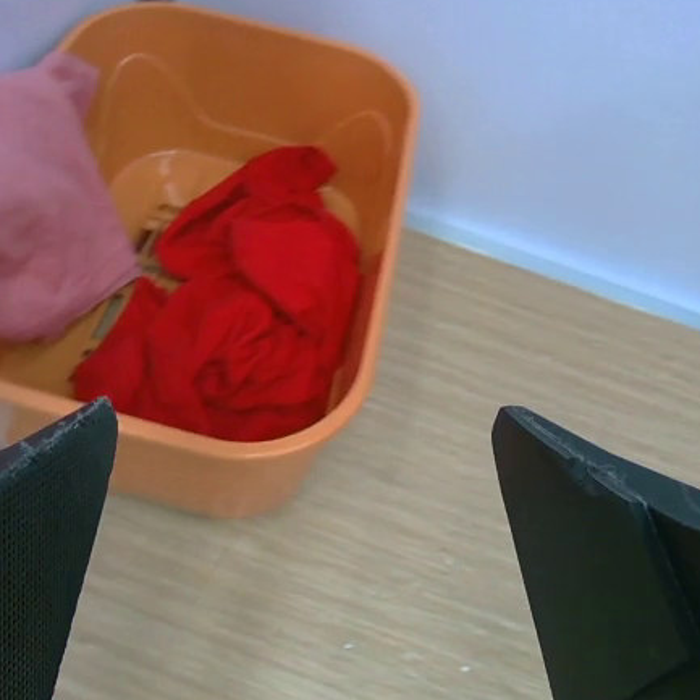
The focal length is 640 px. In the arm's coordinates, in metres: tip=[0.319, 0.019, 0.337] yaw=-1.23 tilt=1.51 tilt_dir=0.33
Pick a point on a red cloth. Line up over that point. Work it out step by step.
Red cloth: pixel (228, 358)
Spot straight below the gripper: (244, 663)
Offset right in the image: about -0.025 m
Offset up in the image: about 0.180 m
Image right, in the arm's axes = (cos(yaw), sin(yaw)) = (cos(-1.23), sin(-1.23)) = (0.334, -0.942)
Image up, in the arm's axes = (-sin(yaw), cos(yaw)) = (0.942, 0.334)
Move = offset right * image right + offset up * image up = -0.025 * (0.334, -0.942) + 0.180 * (0.942, 0.334) = (0.161, 0.084) m
Goal = tip + move = (0.319, 0.019) + (0.161, 0.084) = (0.480, 0.103) m
Length of the move = sqrt(0.161^2 + 0.084^2) = 0.182 m
Lined up before moving (within 0.02 m)? 0.182 >= 0.02, so no
